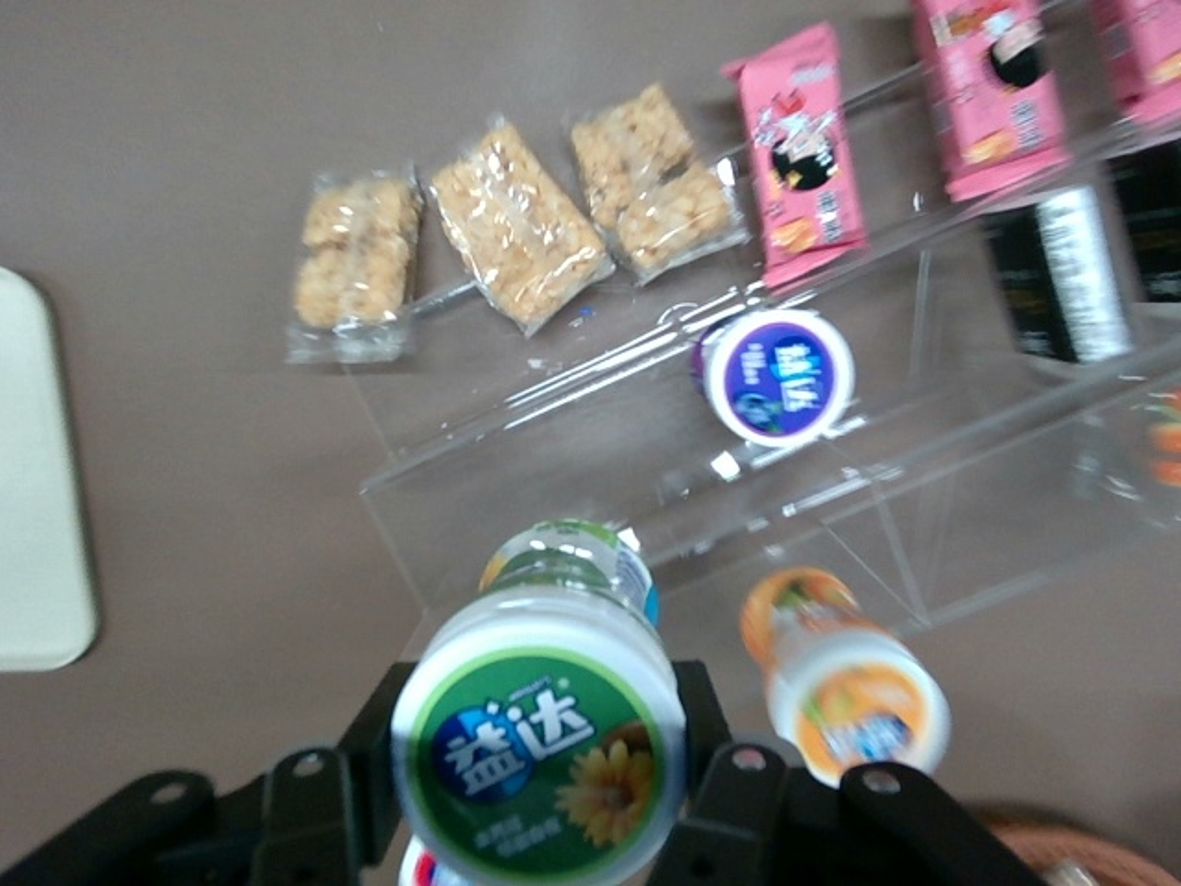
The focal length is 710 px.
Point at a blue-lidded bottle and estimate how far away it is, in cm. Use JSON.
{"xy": [775, 373], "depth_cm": 27.7}
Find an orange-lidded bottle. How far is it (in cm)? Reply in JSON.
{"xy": [846, 687], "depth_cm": 23.3}
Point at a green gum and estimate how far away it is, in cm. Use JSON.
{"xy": [534, 750], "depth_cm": 12.3}
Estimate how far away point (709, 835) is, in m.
0.08
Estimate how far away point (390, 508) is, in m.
0.46
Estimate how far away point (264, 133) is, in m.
0.43
